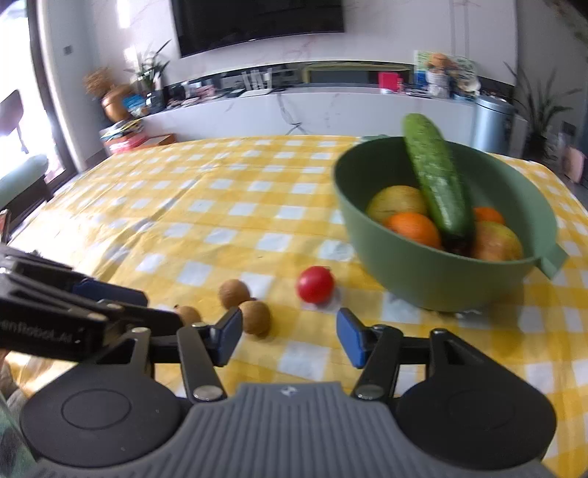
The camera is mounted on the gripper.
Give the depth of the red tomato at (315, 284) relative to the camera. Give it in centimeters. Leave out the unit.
20.3
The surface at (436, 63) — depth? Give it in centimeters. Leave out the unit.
122.6
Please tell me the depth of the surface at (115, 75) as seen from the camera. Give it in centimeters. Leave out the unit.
183.1
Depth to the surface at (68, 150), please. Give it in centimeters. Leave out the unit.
194.3
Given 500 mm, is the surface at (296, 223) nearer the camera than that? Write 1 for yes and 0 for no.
1
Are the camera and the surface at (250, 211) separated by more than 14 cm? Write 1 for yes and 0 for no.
1
